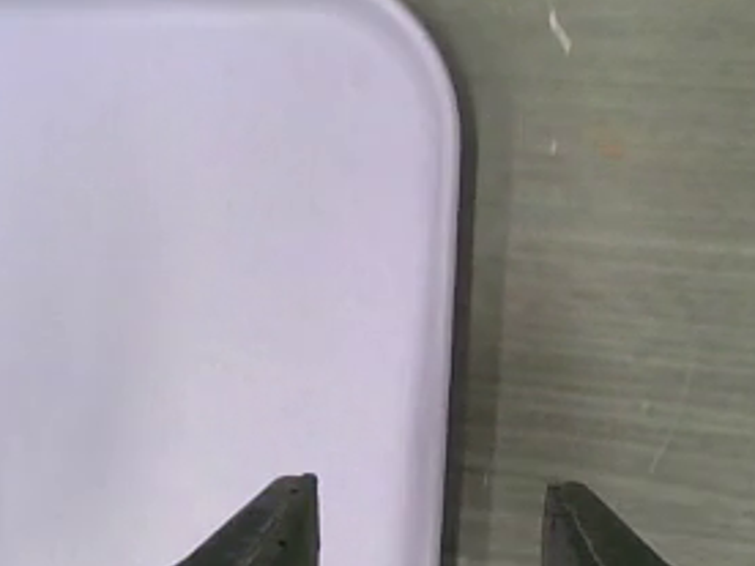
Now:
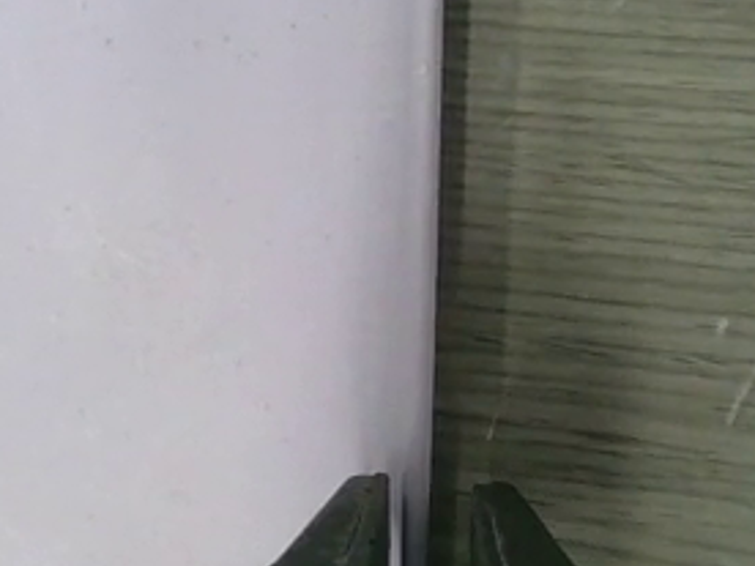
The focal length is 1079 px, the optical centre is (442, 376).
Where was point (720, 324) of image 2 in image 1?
[644, 405]
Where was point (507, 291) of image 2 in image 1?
[499, 380]
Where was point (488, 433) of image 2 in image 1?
[484, 480]
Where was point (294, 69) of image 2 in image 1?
[357, 227]
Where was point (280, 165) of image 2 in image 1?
[345, 291]
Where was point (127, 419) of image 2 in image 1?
[226, 467]
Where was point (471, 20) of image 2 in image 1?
[478, 198]
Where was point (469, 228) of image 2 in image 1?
[473, 337]
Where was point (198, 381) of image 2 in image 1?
[280, 440]
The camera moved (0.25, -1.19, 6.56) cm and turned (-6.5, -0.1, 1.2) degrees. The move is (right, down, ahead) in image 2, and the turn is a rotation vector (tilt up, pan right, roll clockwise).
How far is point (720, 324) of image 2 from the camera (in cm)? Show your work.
Match in image 1: (644, 405)
Lens distortion: small
Corrected for the turn = (644, 405) rotated by (6.5, 0.1, -1.2) degrees = (646, 278)
Disparity in x = 646 - 720 = -74 px
Pixels from centre = 646 - 442 = 204 px
Depth = (focal length · move right - pixels from centre · move ahead) / disparity = (1079 · 0.25 - 204 · 6.56) / (-74) = (269.75 - 1338.24) / (-74) = -1068.49 / (-74) = 14.4 cm
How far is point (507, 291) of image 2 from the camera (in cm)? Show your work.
Match in image 1: (499, 380)
Lens distortion: small
Corrected for the turn = (499, 380) rotated by (6.5, 0.1, -1.2) degrees = (500, 256)
Disparity in y = 256 - 291 = -35 px
Pixels from centre = 256 - 376 = -120 px
Depth = (focal length · move down - pixels from centre · move ahead) / disparity = (1079 · (-1.19) - (-120) · 6.56) / (-35) = (-1284.01 - (-787.2)) / (-35) = -496.81 / (-35) = 14.2 cm
